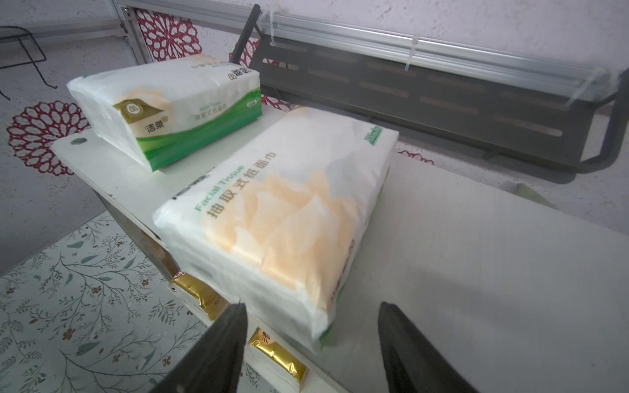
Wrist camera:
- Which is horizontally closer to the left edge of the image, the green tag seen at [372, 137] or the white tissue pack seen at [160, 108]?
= the white tissue pack
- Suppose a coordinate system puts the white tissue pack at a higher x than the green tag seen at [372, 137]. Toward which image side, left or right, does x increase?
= left
